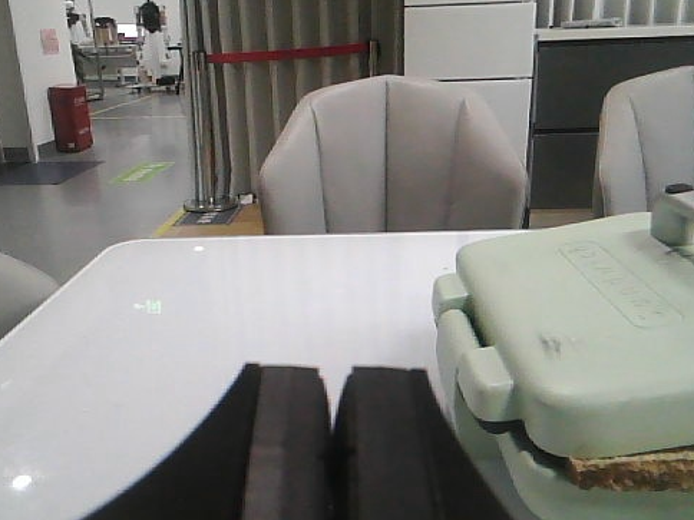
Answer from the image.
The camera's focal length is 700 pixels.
Which has the lower depth value, point x=511, y=300 or point x=419, y=159? point x=511, y=300
how much further is point x=630, y=100 than point x=547, y=237 from the cam
In meters, please. Roughly is fine. approximately 0.81 meters
Tell me whether point x=469, y=93 is closer to the camera than point x=329, y=424. nope
What's the straight distance from point x=630, y=100 over to point x=506, y=290 (meters)? Roughly is fine. approximately 1.03 meters
What depth would a depth sensor at the camera report for point x=506, y=290 (meters)? Roughly is fine. approximately 0.46 meters
What's the 3D distance point x=329, y=424 to point x=419, y=159 (meters)? Roughly is fine. approximately 1.29 meters
